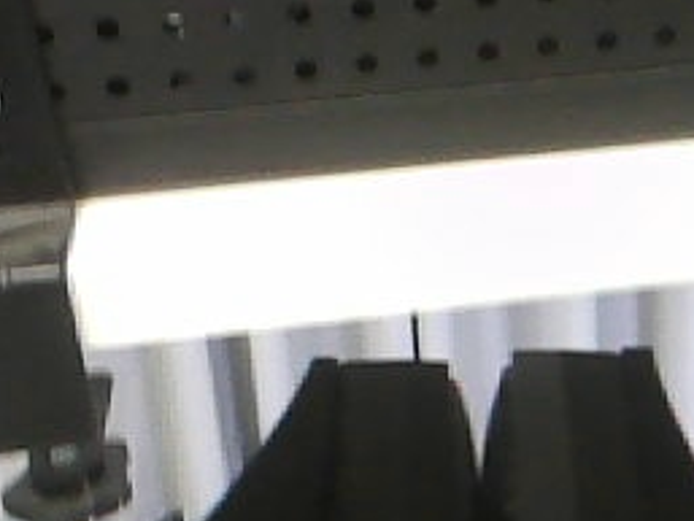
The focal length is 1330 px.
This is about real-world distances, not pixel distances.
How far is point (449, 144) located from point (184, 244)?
0.239 feet

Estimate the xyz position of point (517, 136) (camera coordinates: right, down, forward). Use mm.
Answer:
(45, -32, 348)

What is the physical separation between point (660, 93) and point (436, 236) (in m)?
0.070

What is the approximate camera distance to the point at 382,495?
0.096 metres

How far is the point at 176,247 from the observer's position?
34.8cm

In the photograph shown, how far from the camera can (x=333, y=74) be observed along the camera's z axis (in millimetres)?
336

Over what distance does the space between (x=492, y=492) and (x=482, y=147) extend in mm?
258

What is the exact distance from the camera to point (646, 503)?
3.69 inches

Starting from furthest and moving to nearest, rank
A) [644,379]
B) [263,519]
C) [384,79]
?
[384,79], [644,379], [263,519]

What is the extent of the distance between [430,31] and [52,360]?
124 millimetres

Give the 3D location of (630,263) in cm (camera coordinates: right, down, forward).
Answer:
(7.3, 0.1, 34.2)

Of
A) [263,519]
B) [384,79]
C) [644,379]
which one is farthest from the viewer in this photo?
[384,79]

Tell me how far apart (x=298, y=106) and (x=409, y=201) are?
0.126 feet

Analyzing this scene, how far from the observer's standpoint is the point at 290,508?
0.307 feet

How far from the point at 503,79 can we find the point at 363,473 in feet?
0.824

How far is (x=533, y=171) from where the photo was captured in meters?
0.351

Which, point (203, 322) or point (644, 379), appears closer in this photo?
point (644, 379)

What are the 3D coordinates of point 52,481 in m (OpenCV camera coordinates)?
(-0.078, 0.058, 0.376)

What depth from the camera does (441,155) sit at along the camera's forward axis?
35.1 centimetres

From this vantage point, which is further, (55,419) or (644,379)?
(55,419)

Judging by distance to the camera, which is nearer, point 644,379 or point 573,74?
point 644,379

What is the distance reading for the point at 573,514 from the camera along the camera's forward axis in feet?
0.305

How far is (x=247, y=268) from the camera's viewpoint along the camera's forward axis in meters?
0.345
